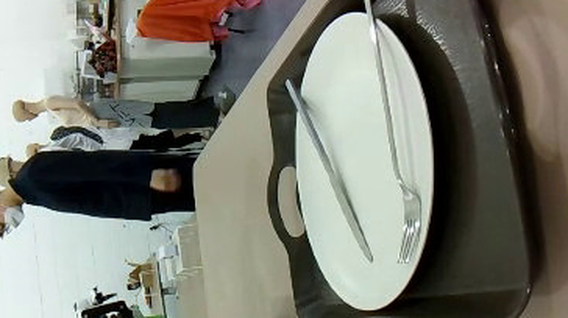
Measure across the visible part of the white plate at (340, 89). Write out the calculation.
Physical size ≈ 25.5 cm
Opposite edges: (359, 12), (370, 308)
Apparent size = sqrt((370 - 359)^2 + (308 - 12)^2) = 296 px
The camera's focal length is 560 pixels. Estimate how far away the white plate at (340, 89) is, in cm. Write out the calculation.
Distance = focal length * physical size / apparent size = 560 * 25.5 / 296 = 48.2 cm
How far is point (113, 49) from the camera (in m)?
3.873
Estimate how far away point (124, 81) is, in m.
4.181
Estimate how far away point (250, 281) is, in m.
0.942
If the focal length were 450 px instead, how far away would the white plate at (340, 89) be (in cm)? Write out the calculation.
Distance = focal length * physical size / apparent size = 450 * 25.5 / 296 = 38.8 cm
